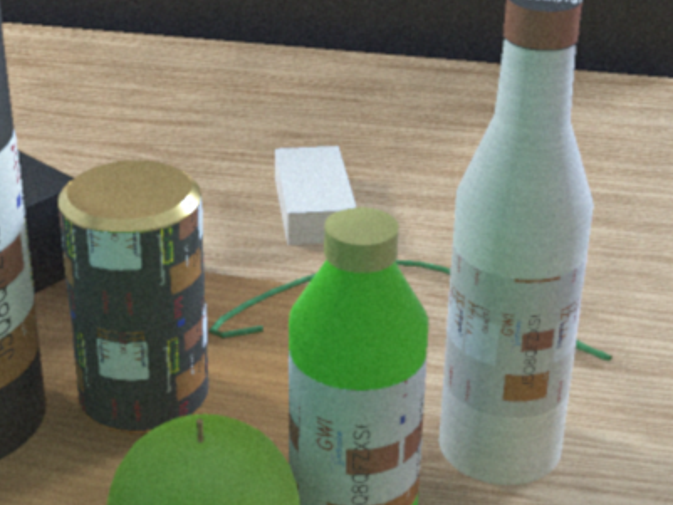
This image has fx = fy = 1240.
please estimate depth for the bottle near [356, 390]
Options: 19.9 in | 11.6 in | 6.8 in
19.9 in
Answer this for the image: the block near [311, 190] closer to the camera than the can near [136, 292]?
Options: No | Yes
No
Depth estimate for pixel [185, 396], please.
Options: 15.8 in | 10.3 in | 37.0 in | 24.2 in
24.2 in
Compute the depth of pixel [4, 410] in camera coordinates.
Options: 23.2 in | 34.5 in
23.2 in
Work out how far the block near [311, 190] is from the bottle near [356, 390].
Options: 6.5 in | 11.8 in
11.8 in
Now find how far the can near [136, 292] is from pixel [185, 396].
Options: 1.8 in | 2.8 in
2.8 in
